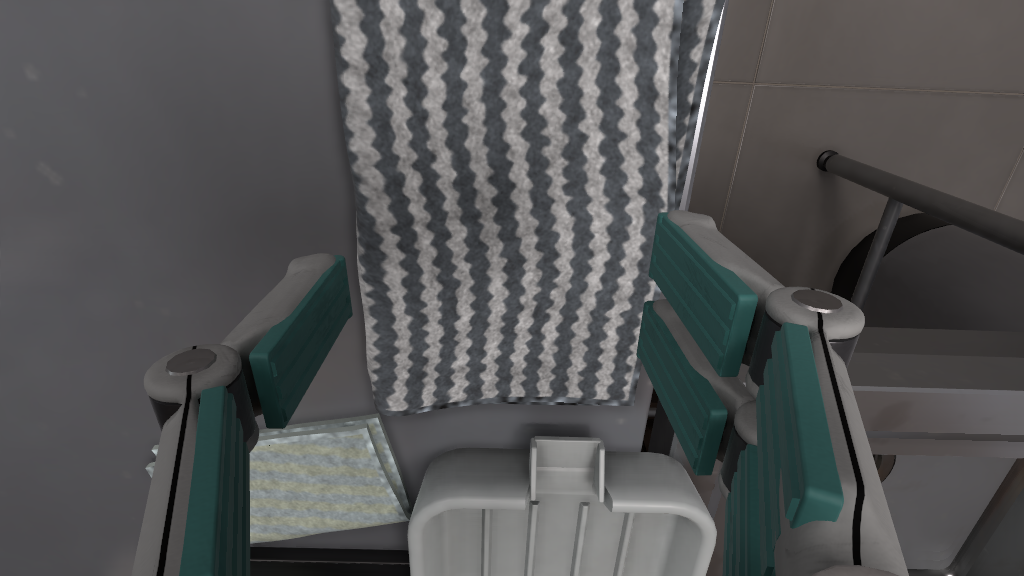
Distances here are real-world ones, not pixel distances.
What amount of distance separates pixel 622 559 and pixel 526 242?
0.766 feet

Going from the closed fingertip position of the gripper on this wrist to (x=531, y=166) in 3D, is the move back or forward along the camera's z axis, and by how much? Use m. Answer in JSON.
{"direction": "forward", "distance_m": 0.110}

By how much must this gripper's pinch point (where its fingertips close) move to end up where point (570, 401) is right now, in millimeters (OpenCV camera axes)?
(38, 61, 170)

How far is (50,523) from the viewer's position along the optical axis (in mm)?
362

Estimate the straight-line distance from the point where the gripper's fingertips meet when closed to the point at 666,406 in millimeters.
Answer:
48

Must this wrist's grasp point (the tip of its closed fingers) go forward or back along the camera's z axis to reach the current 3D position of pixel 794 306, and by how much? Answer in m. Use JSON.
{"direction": "back", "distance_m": 0.045}

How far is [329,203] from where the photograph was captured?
0.260 metres

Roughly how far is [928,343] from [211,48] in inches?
24.00

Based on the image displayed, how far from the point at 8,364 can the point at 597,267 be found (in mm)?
348

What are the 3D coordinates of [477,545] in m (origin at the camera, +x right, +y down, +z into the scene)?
(-0.023, 0.173, 0.344)

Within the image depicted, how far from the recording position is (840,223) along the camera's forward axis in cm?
115.9

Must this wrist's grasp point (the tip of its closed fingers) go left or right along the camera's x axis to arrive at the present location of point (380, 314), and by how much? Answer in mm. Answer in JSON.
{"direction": "left", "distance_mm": 66}

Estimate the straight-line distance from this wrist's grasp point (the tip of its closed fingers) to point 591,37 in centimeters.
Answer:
14.5

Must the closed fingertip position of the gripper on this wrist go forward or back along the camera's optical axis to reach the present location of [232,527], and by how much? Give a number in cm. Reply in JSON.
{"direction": "back", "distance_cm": 6.3}

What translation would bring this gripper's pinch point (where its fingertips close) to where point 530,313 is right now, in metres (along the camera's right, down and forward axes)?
(0.013, 0.008, 0.144)

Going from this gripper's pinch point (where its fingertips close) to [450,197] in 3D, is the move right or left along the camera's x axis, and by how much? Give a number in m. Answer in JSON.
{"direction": "left", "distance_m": 0.026}

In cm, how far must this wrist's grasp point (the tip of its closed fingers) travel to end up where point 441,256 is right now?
13.5

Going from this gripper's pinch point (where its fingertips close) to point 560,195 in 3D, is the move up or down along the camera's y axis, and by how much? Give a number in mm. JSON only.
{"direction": "up", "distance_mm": 50}

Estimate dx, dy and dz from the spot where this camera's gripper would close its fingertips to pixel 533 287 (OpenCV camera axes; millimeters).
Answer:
(15, -6, 137)

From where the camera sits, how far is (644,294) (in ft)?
0.885
